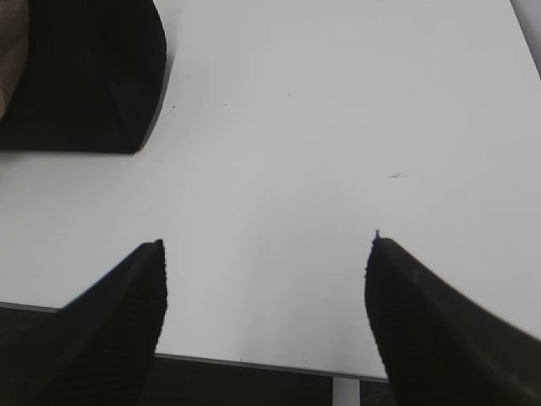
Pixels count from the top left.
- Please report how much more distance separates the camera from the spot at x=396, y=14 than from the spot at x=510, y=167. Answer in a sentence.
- From the viewpoint, the spot at x=396, y=14 is farther than the spot at x=510, y=167 by approximately 124mm.
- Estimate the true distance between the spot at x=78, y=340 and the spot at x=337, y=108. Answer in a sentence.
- The Euclidean distance from the spot at x=78, y=340 to the spot at x=337, y=108 measures 378mm.
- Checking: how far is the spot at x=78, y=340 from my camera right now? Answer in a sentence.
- From the viewpoint of this photo, the spot at x=78, y=340 is 72mm away.
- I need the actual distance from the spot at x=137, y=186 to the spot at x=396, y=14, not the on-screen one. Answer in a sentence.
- The estimated distance from the spot at x=396, y=14 to the spot at x=137, y=186 is 362mm.
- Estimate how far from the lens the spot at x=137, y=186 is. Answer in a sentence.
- In this image, the depth of the spot at x=137, y=186 is roughly 377mm.
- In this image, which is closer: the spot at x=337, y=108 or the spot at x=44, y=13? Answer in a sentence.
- Looking at the spot at x=337, y=108 and the spot at x=44, y=13, the camera sits closer to the spot at x=44, y=13.
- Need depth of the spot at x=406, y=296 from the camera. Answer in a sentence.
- Along the camera's viewing axis, the spot at x=406, y=296 is 92mm out.
